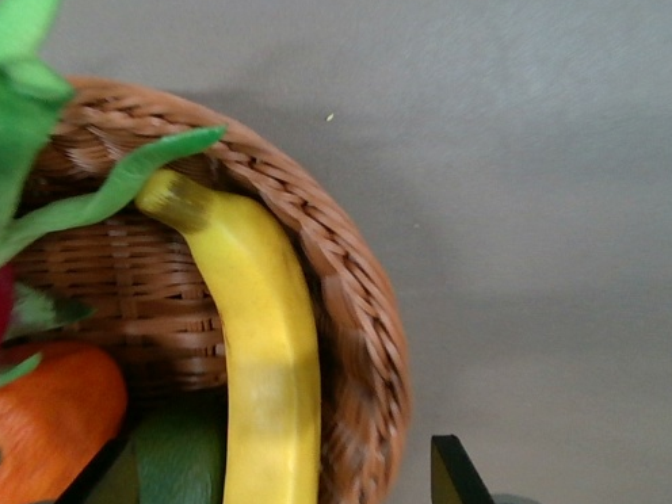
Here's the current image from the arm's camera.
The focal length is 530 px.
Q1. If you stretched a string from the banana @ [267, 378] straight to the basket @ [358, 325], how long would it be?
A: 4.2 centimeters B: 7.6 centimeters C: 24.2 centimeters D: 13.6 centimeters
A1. A: 4.2 centimeters

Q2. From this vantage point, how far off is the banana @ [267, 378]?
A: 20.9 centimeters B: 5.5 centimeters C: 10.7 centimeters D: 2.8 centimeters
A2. A: 20.9 centimeters

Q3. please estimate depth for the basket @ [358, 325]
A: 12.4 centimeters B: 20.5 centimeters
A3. B: 20.5 centimeters

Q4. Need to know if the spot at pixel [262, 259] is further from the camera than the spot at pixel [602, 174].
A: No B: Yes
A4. A: No

